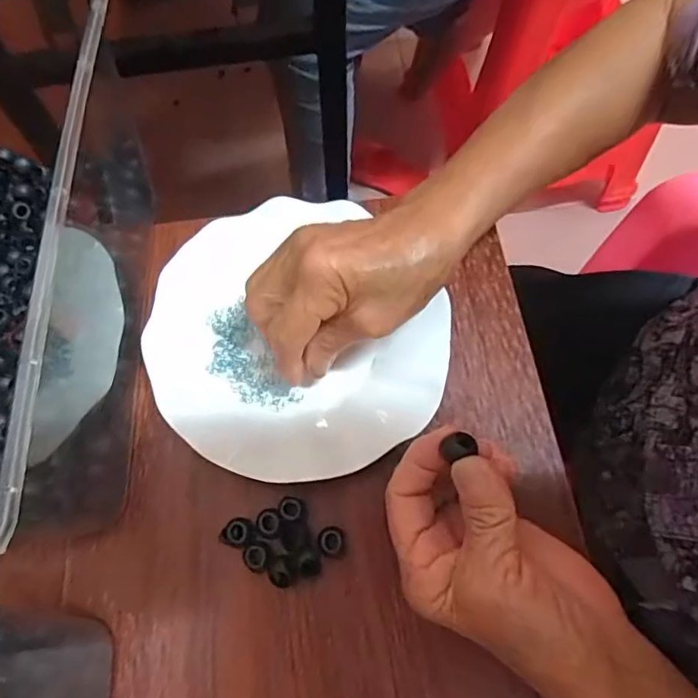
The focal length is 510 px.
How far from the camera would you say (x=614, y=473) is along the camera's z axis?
365 mm

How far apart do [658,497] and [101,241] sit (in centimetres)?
37.6

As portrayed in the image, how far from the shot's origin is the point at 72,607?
0.865 feet

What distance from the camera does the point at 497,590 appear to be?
0.217 metres

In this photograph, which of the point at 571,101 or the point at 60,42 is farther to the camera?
the point at 60,42

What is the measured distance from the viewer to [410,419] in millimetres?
293

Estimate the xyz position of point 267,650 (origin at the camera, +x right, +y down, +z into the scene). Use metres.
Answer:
(-0.045, 0.158, 0.271)

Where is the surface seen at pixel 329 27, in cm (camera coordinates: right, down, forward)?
(-2.3, -33.4, 51.7)

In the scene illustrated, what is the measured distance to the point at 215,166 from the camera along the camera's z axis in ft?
3.719

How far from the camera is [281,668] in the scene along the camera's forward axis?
26.7 centimetres

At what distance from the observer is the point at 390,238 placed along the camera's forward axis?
0.253 metres

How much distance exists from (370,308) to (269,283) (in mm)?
56

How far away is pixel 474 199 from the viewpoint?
27.4 cm

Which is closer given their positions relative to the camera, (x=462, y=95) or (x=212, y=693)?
(x=212, y=693)

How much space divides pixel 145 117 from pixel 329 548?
1.114m

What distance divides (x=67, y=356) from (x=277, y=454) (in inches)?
6.04

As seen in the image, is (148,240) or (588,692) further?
(148,240)

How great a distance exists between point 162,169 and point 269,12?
748mm

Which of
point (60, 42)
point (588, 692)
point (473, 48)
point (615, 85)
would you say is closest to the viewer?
point (588, 692)

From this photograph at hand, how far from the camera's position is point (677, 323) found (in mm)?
370

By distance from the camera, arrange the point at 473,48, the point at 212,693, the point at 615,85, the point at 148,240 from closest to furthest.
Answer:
the point at 212,693, the point at 615,85, the point at 148,240, the point at 473,48

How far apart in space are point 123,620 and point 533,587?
21.1 cm

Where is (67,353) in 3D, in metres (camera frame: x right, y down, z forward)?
(-0.184, 0.003, 0.314)
